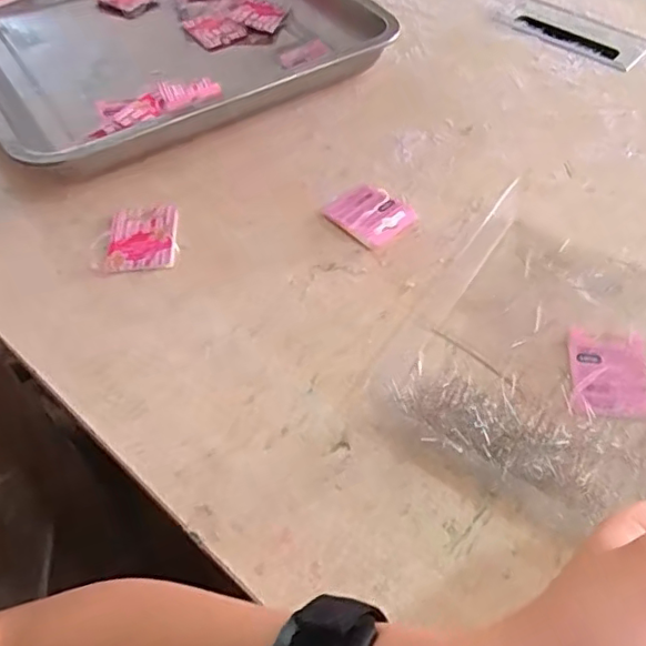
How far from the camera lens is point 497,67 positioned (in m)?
0.579

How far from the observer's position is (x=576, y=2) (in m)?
0.644

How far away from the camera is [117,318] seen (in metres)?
0.416

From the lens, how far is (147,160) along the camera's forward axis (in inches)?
19.97

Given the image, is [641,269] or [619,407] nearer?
[619,407]

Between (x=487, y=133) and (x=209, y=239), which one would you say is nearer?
(x=209, y=239)

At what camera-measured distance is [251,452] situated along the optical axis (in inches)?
13.85

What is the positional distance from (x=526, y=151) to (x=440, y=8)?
0.885 feet

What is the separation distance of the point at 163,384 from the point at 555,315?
246 millimetres

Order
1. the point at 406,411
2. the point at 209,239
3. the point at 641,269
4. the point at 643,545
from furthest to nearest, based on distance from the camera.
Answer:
1. the point at 209,239
2. the point at 641,269
3. the point at 406,411
4. the point at 643,545

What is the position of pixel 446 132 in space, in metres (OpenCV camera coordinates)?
(0.107, -0.164, 0.514)

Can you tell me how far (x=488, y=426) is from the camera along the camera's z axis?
33.9cm

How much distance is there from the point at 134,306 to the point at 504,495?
0.849 ft

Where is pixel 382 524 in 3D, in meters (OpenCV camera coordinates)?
(0.032, 0.103, 0.324)

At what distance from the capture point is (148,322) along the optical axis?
0.412 meters

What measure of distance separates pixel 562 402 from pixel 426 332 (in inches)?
3.64

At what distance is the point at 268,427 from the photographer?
0.358 m

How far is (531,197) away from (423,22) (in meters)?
0.293

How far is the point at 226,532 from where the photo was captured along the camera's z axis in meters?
0.330

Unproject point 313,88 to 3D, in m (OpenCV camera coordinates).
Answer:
(-0.008, -0.216, 0.557)

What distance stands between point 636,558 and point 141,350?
0.985ft

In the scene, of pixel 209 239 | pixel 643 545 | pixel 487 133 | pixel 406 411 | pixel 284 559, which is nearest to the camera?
pixel 643 545

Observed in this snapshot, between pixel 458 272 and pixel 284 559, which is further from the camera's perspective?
pixel 458 272
